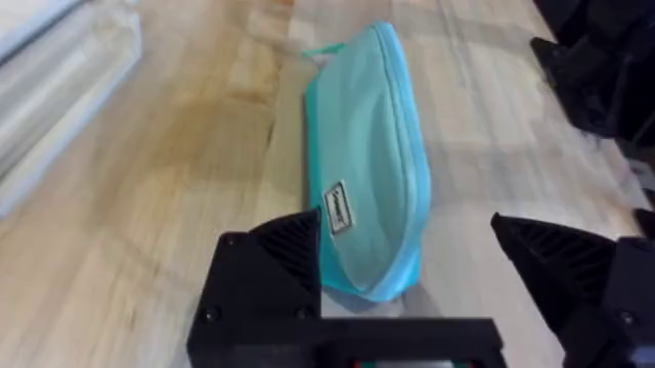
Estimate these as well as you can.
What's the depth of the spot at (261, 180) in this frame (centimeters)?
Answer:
28.3 centimeters
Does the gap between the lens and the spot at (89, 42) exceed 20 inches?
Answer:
no
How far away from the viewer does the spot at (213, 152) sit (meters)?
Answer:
0.284 meters
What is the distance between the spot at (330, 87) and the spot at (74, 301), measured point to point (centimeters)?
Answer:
21.7 centimeters
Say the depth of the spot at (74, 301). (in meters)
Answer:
0.206 meters
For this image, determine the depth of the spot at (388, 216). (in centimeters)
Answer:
20.5 centimeters
